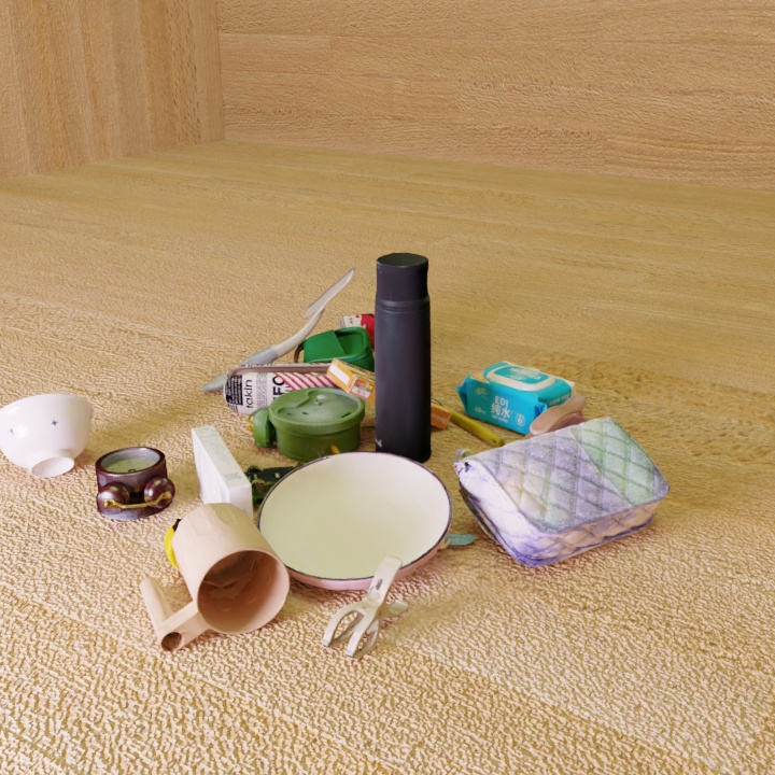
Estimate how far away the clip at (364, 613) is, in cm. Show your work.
Edge pixels: (400, 561), (323, 646)
Real size ~ 9.9 cm
Size in pixels = sqrt((400 - 323)**2 + (646 - 561)**2) = 115 px
Focal length ~ 990 px
Depth = focal length * real size / size in pixels = 990 * 9.9 / 115 = 85.2 cm
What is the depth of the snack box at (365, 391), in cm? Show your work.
Edge pixels: (327, 369), (450, 419)
Real size ~ 16.8 cm
Size in pixels = sqrt((450 - 327)**2 + (419 - 369)**2) = 133 px
Depth = focal length * real size / size in pixels = 990 * 16.8 / 133 = 125.1 cm
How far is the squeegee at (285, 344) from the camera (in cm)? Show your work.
Edge pixels: (203, 392), (354, 271)
Real size ~ 27.7 cm
Size in pixels = sqrt((354 - 203)**2 + (392 - 271)**2) = 193 px
Depth = focal length * real size / size in pixels = 990 * 27.7 / 193 = 142.1 cm
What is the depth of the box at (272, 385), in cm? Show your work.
Edge pixels: (224, 397), (329, 365)
Real size ~ 14.7 cm
Size in pixels = sqrt((329 - 224)**2 + (397 - 365)**2) = 110 px
Depth = focal length * real size / size in pixels = 990 * 14.7 / 110 = 132.3 cm
